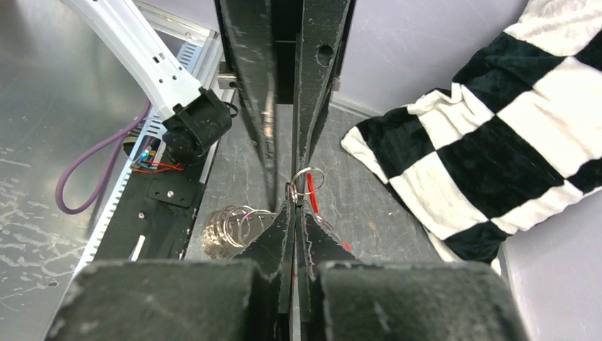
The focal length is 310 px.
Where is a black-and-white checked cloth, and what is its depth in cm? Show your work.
Position in the image: (483, 154)
Edge pixels: (465, 64), (566, 206)
Size in pixels = √((566 - 465)² + (206 - 64)²) = 174 px
Actual size ≈ 30.9 cm
Distance from the camera = focal length × actual size / size in pixels = 310 × 30.9 / 174 = 55.1 cm
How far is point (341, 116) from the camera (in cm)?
71.8
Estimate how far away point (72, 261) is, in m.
0.413
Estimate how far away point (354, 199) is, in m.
0.631
